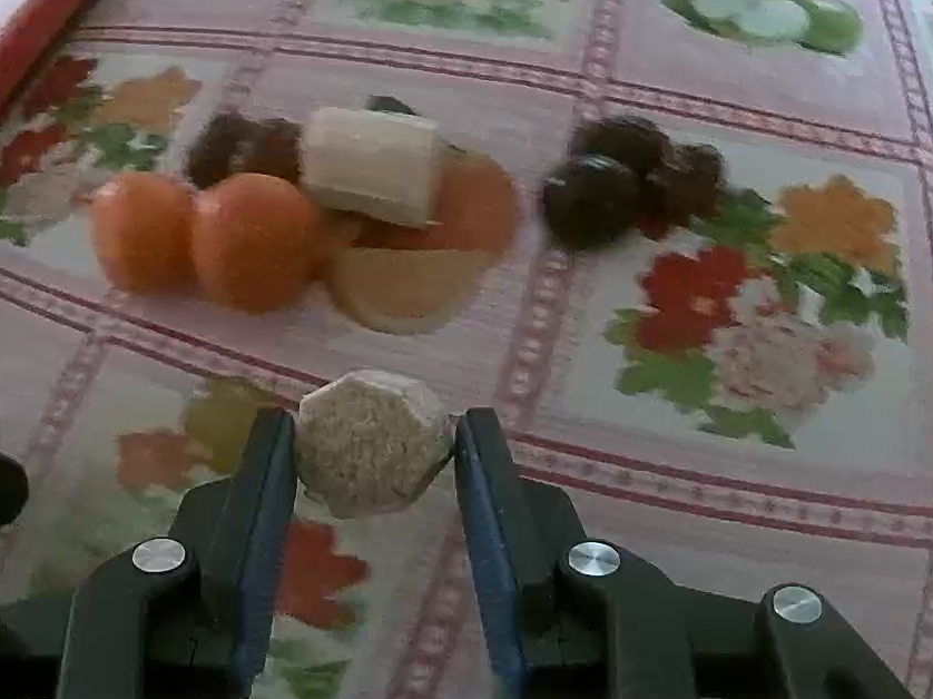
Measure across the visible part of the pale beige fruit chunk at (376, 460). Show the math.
Actual size: about 2.5 cm
Opposite edges: (365, 371), (383, 515)
Apparent size = sqrt((383 - 365)^2 + (515 - 371)^2) = 145 px
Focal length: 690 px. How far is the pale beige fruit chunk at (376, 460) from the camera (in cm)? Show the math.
Depth = focal length * actual size / apparent size = 690 * 2.5 / 145 = 11.9 cm
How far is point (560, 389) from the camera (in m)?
0.16
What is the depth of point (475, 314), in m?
0.18
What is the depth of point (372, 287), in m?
0.19
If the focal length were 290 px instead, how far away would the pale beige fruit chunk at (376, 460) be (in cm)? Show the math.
Depth = focal length * actual size / apparent size = 290 * 2.5 / 145 = 5.0 cm
